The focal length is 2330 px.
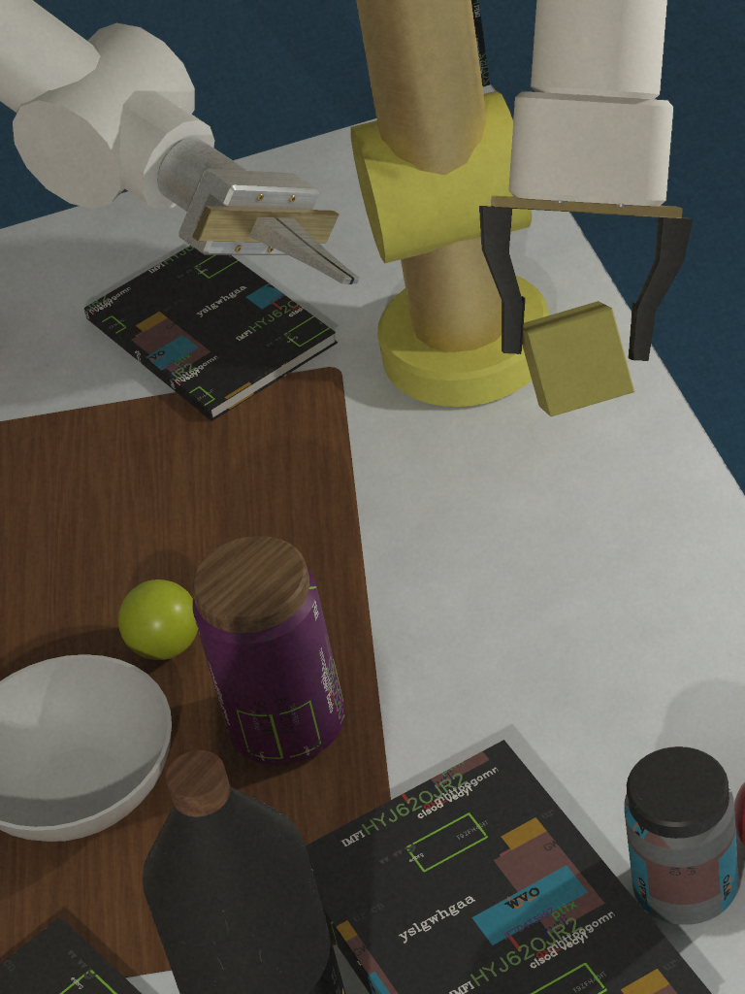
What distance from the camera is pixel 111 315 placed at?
1.926 m

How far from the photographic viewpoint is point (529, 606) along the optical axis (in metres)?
1.644

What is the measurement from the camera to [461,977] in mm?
1401

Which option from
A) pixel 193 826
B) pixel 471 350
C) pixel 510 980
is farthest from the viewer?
pixel 471 350

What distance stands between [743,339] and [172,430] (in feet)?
4.711

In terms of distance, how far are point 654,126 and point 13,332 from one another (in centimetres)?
81.6

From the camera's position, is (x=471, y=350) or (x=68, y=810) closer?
(x=68, y=810)

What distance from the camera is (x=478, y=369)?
1.778 metres

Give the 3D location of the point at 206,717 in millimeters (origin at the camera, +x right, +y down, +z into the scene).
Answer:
(-115, 152, 1612)

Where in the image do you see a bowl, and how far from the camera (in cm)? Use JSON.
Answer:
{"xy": [78, 745], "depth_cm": 160.5}

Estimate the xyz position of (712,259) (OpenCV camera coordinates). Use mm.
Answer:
(470, -328, 3228)

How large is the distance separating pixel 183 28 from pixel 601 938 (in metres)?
2.688

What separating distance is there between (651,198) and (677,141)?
2.201m

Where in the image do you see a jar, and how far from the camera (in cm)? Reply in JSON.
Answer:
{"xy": [268, 649], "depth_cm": 148.5}

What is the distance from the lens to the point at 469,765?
4.973 feet

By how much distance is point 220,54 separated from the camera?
3773mm

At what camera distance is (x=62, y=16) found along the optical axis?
3926 millimetres

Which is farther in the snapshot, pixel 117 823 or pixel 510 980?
pixel 117 823

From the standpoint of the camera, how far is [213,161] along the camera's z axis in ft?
4.821
